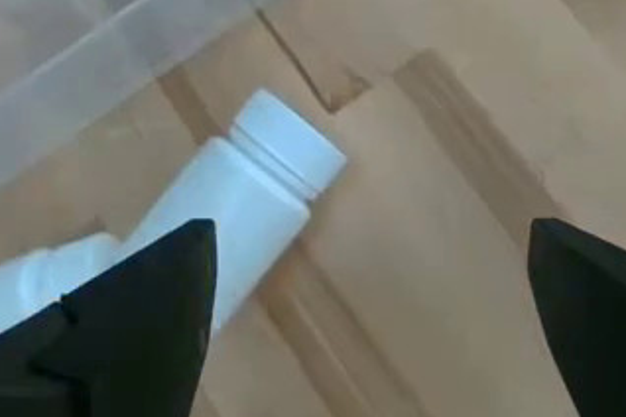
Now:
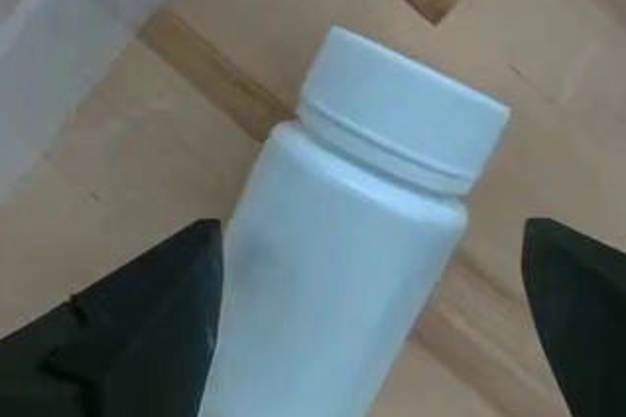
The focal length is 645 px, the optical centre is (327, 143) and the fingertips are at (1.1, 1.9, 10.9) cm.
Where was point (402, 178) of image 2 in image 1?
[274, 172]
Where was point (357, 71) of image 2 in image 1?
[267, 113]
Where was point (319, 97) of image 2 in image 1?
[243, 123]
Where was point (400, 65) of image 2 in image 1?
[290, 115]
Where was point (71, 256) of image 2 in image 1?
[72, 203]
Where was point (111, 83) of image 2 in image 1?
[131, 104]
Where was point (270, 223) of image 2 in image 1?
[192, 187]
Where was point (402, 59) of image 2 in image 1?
[293, 113]
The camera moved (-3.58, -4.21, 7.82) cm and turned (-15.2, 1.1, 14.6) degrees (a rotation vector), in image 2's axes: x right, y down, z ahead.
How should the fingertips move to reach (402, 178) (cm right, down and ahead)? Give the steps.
Match in image 1: (274, 172)
Lens distortion: small
With the camera's turn undone = (274, 172) rotated by (15.2, -1.1, -14.6) degrees = (247, 15)
Parallax in y = 15 - 178 = -163 px
Pixels from centre = 15 - 143 = -128 px
Depth = (focal length · move down - pixels from centre · move ahead) / parallax = (645 · (-4.21) - (-128) · 7.82) / (-163) = (-2715.45 - (-1000.96)) / (-163) = -1714.49 / (-163) = 10.5 cm
Right of the camera = (x - centre x) · depth / focal length = (402 - 327) · 10.5 / 645 = 1.2 cm
Down from the camera = (y - centre y) · depth / focal length = (178 - 143) · 10.5 / 645 = 0.6 cm
Offset = (right, down, depth) - fingertips = (1.2, 0.6, 10.5) - (1.1, 1.9, 10.9) = (0.1, -1.3, -0.4) cm
Would the fingertips close on that exact spot? maybe
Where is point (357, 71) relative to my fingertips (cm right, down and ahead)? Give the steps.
Match in image 1: (267, 113)
Lens distortion: small
With the camera's turn undone = (267, 113) rotated by (15.2, -1.1, -14.6) degrees = (223, -44)
Parallax in x = 223 - 357 = -134 px
Pixels from centre = 223 - 327 = -104 px
Depth = (focal length · move right - pixels from centre · move ahead) / parallax = (645 · (-3.58) - (-104) · 7.82) / (-134) = (-2309.1 - (-813.28)) / (-134) = -1495.82 / (-134) = 11.2 cm
Right of the camera = (x - centre x) · depth / focal length = (357 - 327) · 11.2 / 645 = 0.5 cm
Down from the camera = (y - centre y) · depth / focal length = (71 - 143) · 11.2 / 645 = -1.3 cm
Offset = (right, down, depth) - fingertips = (0.5, -1.3, 11.2) - (1.1, 1.9, 10.9) = (-0.6, -3.2, 0.3) cm
Would the fingertips close on that exact spot? no
